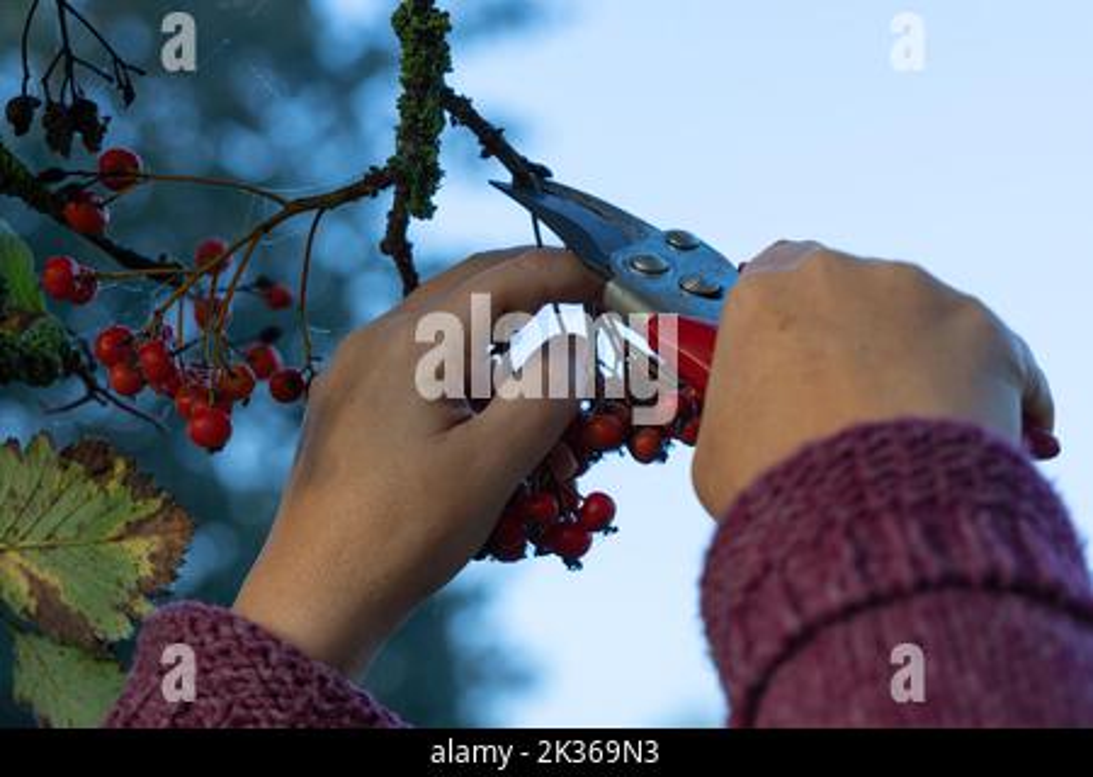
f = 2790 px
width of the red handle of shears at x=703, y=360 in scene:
2.1 cm.
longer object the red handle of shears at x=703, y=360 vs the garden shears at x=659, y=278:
The garden shears.
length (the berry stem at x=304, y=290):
4.8 cm.
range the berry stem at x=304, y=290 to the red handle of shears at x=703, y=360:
12.8 cm.
